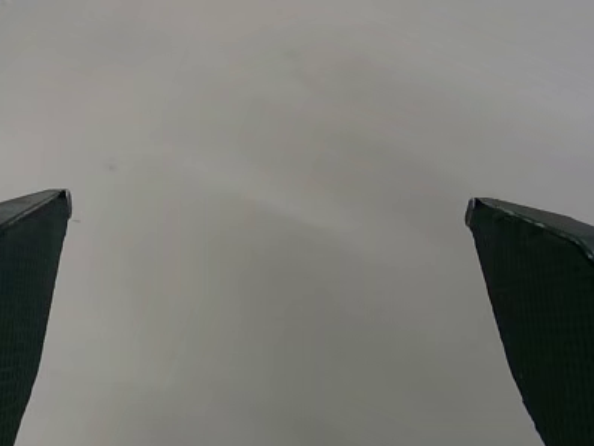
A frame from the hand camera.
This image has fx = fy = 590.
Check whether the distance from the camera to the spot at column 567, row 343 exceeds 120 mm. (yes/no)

no

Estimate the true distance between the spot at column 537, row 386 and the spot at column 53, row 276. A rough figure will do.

71 mm

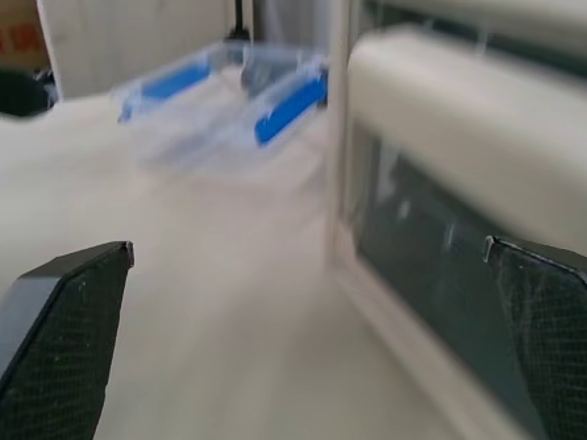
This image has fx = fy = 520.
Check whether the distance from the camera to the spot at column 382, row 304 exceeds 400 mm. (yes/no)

no

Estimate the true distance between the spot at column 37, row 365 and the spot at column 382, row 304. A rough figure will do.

230 mm

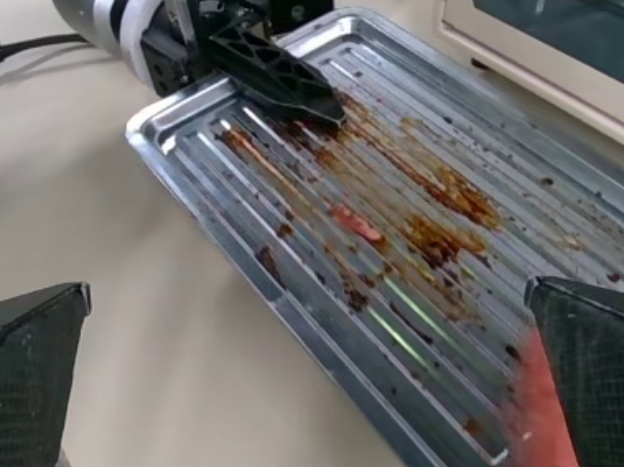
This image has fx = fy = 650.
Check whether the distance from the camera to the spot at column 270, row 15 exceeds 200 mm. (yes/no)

yes

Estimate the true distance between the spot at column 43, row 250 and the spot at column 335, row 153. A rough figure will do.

154 mm

